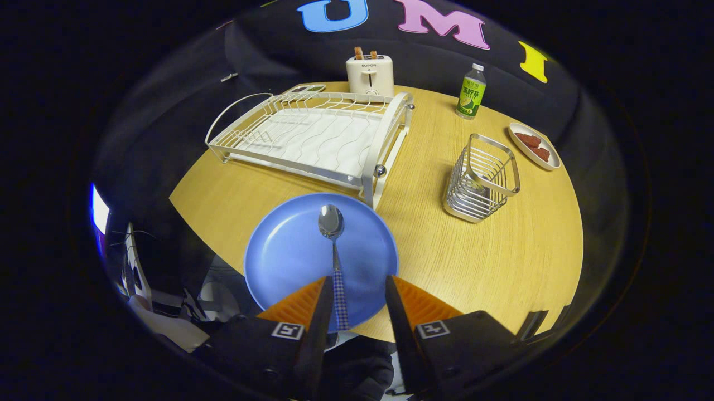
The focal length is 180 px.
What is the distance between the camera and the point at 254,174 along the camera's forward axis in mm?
301

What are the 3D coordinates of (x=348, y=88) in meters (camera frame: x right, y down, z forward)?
(-0.047, -0.470, 0.500)

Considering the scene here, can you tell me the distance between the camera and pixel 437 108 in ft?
1.304

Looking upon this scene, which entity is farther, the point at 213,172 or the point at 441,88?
the point at 441,88

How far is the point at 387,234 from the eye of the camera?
7.20 inches

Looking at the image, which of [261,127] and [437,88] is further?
[437,88]

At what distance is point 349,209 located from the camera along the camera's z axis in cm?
21.2

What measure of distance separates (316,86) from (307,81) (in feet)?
0.752

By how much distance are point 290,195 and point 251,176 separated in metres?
0.116

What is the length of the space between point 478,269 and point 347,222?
177 millimetres

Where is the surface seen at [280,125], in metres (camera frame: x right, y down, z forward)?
(-0.201, -0.234, 0.377)

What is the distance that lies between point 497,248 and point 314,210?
0.815 ft

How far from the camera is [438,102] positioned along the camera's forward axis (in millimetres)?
425

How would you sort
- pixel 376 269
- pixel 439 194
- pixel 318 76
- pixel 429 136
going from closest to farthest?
pixel 376 269 < pixel 439 194 < pixel 429 136 < pixel 318 76

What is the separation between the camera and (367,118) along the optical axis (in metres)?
0.346

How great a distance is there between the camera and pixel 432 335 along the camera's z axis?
0.054 meters

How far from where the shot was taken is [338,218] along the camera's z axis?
0.207m
